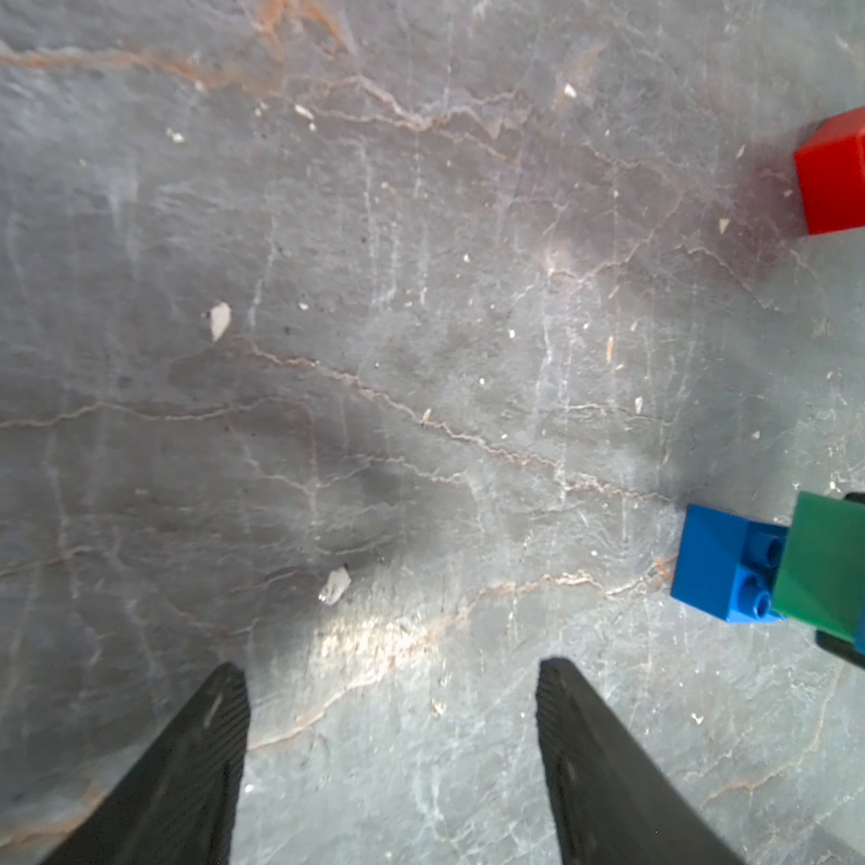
The lego seen at (730, 547) lies at roughly 6 inches from the camera.
The side offset from the fingertips to the lego seen at (730, 547) works out to 4 inches to the right.
